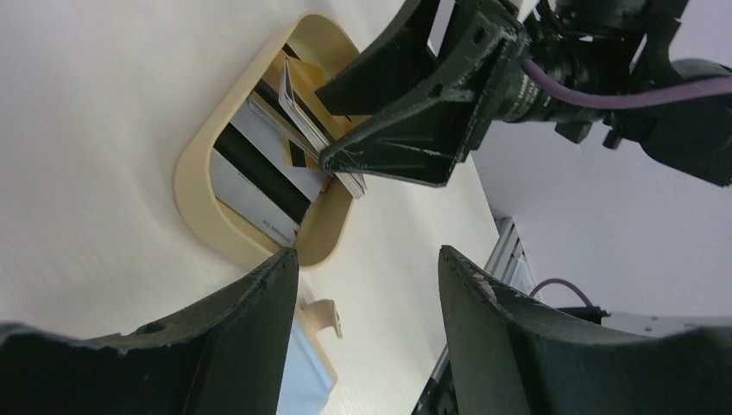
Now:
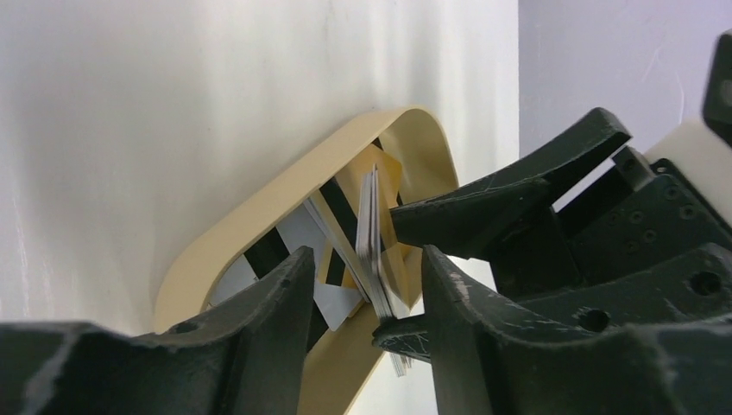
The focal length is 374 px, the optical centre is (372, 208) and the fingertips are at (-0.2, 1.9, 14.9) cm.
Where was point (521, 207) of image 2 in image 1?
[404, 54]
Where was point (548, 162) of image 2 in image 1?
[405, 15]
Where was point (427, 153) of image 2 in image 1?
[340, 53]
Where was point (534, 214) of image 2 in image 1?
[417, 56]
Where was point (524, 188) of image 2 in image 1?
[396, 39]
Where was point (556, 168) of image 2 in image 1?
[410, 16]
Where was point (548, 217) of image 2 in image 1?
[428, 54]
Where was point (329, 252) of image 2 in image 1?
[287, 143]
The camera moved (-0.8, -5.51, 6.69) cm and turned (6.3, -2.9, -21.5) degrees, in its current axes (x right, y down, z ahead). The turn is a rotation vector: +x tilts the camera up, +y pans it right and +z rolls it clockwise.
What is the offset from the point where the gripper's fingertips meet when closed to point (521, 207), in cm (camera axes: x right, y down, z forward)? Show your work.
Match in image 1: (404, 54)
Lens distortion: small
Corrected for the turn = (404, 54) rotated by (-6.3, 2.9, 21.5) degrees = (467, 123)
Parallax in y = 123 - 207 = -84 px
Pixels from centre = 123 - 208 = -85 px
Depth = (focal length * move down - pixels from centre * move ahead) / parallax = (374 * (-5.51) - (-85) * 6.69) / (-84) = (-2060.74 - (-568.65)) / (-84) = -1492.09 / (-84) = 17.8 cm
Right of the camera = (x - centre x) * depth / focal length = (521 - 372) * 17.8 / 374 = 7.1 cm
Down from the camera = (y - centre y) * depth / focal length = (207 - 208) * 17.8 / 374 = 0.0 cm
From the fingertips = (right, down, depth) - fingertips = (7.1, 0.0, 17.8) - (-0.2, 1.9, 14.9) = (7.3, -1.9, 2.9) cm
Is that point where the fingertips would close? no
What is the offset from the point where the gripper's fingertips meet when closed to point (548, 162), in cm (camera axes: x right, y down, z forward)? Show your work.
Match in image 1: (405, 15)
Lens distortion: small
Corrected for the turn = (405, 15) rotated by (-6.3, 2.9, 21.5) degrees = (481, 90)
Parallax in y = 90 - 162 = -72 px
Pixels from centre = 90 - 208 = -118 px
Depth = (focal length * move down - pixels from centre * move ahead) / parallax = (374 * (-5.51) - (-118) * 6.69) / (-72) = (-2060.74 - (-789.42)) / (-72) = -1271.32 / (-72) = 17.7 cm
Right of the camera = (x - centre x) * depth / focal length = (548 - 372) * 17.7 / 374 = 8.3 cm
Down from the camera = (y - centre y) * depth / focal length = (162 - 208) * 17.7 / 374 = -2.2 cm
From the fingertips = (right, down, depth) - fingertips = (8.3, -2.2, 17.7) - (-0.2, 1.9, 14.9) = (8.5, -4.1, 2.8) cm
Is that point where the fingertips would close? no
